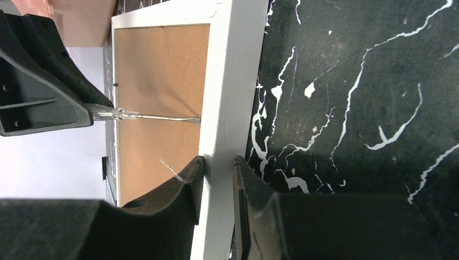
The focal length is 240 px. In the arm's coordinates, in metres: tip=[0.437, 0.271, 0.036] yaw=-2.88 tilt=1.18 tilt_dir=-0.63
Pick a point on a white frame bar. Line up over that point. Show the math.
White frame bar: pixel (235, 17)
Spot straight below the gripper: (217, 160)
Gap right in the picture ≈ 0.024 m
Gap up in the picture ≈ 0.079 m
Picture right, in the arm's axes = (cos(yaw), sin(yaw)) = (cos(-2.88), sin(-2.88)) = (-0.966, -0.259)
Picture up, in the arm's axes = (-sin(yaw), cos(yaw)) = (0.259, -0.966)
Move = gap right * picture right + gap up * picture up = 0.024 * (-0.966, -0.259) + 0.079 * (0.259, -0.966) = (-0.003, -0.083) m
Goal = tip + move = (0.437, 0.271) + (-0.003, -0.083) = (0.434, 0.188) m
Distance to move = sqrt((-0.003)^2 + (-0.083)^2) = 0.083 m
Lined up to begin with (within 0.02 m)? 0.083 >= 0.02, so no
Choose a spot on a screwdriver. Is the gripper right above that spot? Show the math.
Screwdriver: pixel (104, 113)
Spot straight below the gripper: (217, 160)
Gap right in the picture ≈ -0.087 m
Gap up in the picture ≈ 0.031 m
Picture right, in the arm's axes = (cos(yaw), sin(yaw)) = (cos(-2.88), sin(-2.88)) = (-0.966, -0.259)
Picture up, in the arm's axes = (-sin(yaw), cos(yaw)) = (0.259, -0.966)
Move = gap right * picture right + gap up * picture up = -0.087 * (-0.966, -0.259) + 0.031 * (0.259, -0.966) = (0.092, -0.007) m
Goal = tip + move = (0.437, 0.271) + (0.092, -0.007) = (0.529, 0.264) m
Distance to move = sqrt(0.092^2 + (-0.007)^2) = 0.092 m
Lined up (within 0.02 m)? 0.092 >= 0.02, so no
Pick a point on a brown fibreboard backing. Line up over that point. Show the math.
Brown fibreboard backing: pixel (161, 52)
Spot straight below the gripper: (217, 160)
Gap right in the picture ≈ -0.099 m
Gap up in the picture ≈ 0.089 m
Picture right, in the arm's axes = (cos(yaw), sin(yaw)) = (cos(-2.88), sin(-2.88)) = (-0.966, -0.259)
Picture up, in the arm's axes = (-sin(yaw), cos(yaw)) = (0.259, -0.966)
Move = gap right * picture right + gap up * picture up = -0.099 * (-0.966, -0.259) + 0.089 * (0.259, -0.966) = (0.119, -0.060) m
Goal = tip + move = (0.437, 0.271) + (0.119, -0.060) = (0.556, 0.211) m
Distance to move = sqrt(0.119^2 + (-0.060)^2) = 0.133 m
Lined up to begin with (within 0.02 m)? 0.133 >= 0.02, so no
